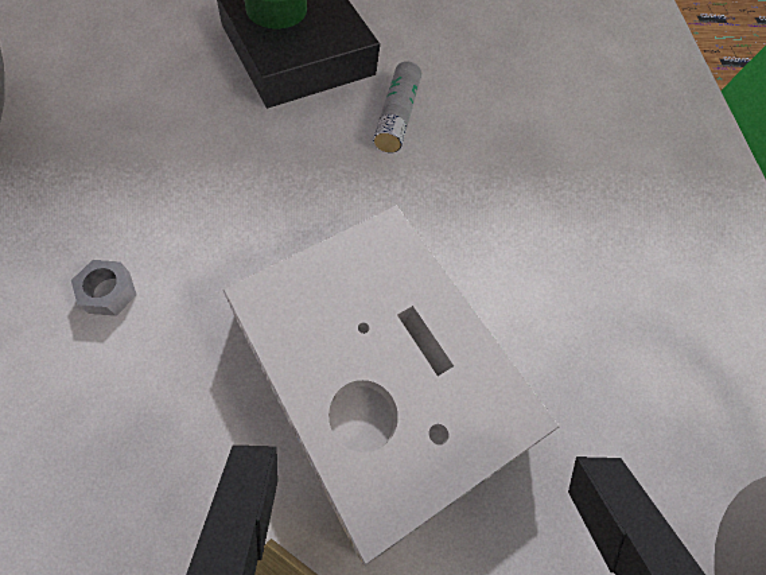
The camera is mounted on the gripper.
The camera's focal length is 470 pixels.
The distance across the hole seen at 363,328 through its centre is 0.4 cm.
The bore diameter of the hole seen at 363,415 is 2.2 cm.
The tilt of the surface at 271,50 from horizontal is 0 degrees.
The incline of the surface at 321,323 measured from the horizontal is 0 degrees.
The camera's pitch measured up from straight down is 25 degrees.
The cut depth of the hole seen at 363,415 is 1.0 cm.
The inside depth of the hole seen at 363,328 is 0.5 cm.
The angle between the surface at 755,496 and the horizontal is 90 degrees.
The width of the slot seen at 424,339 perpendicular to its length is 0.7 cm.
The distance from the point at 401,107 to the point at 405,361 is 12.9 cm.
